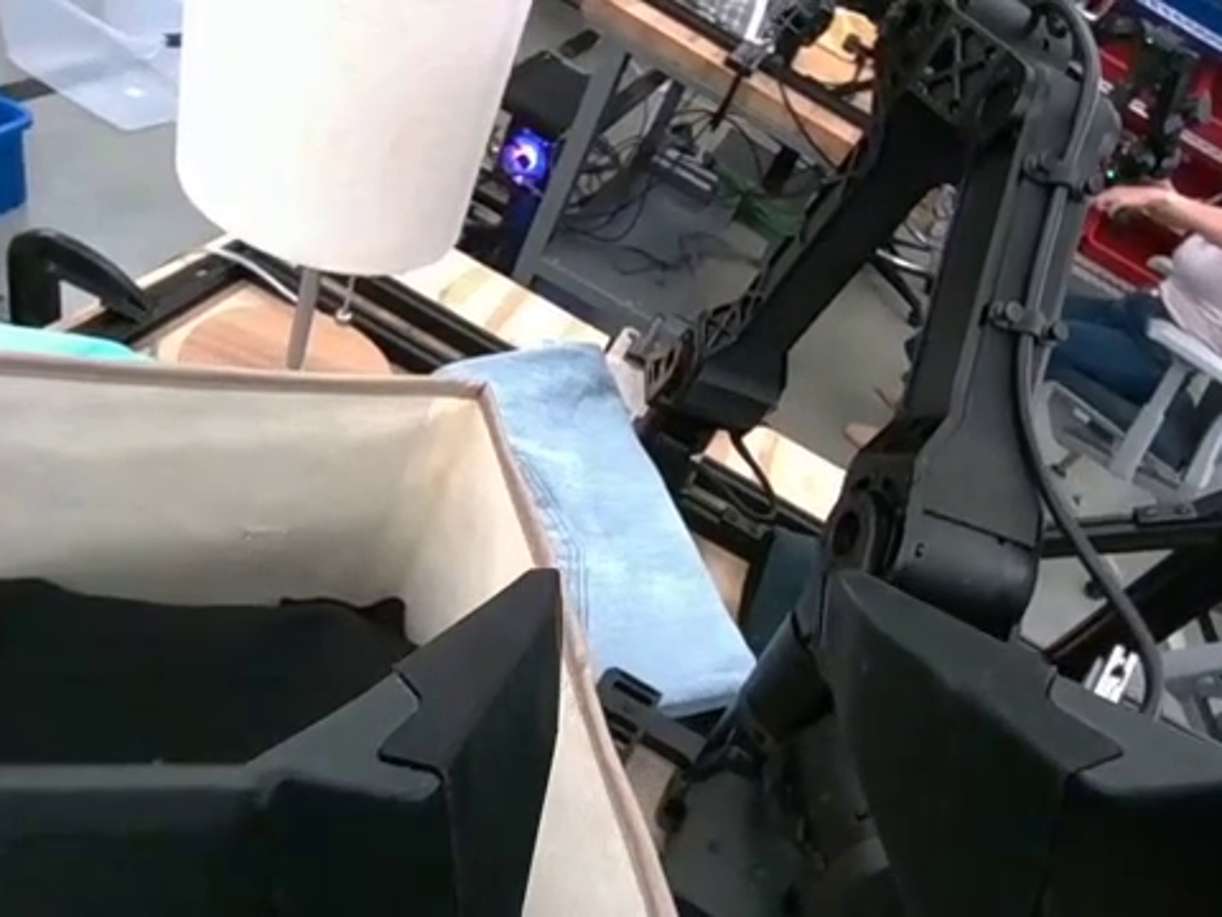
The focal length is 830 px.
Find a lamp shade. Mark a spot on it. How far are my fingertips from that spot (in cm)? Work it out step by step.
Where the fingertips would meet: at (698, 609), depth ~ 11.0 cm
Lamp shade: at (339, 90), depth ~ 38.2 cm
Ahead = object depth - fingertip depth = 38.2 - 11.0 = 27.2 cm
Right of the fingertips ~ -14.2 cm
Down from the fingertips ~ -19.4 cm
Distance = sqrt(ahead**2 + right**2 + down**2) = sqrt(27.2**2 + (-14.2)**2 + (-19.4)**2) = 36.3 cm
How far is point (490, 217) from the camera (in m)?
2.170
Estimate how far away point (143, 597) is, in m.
0.369
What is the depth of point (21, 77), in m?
1.987
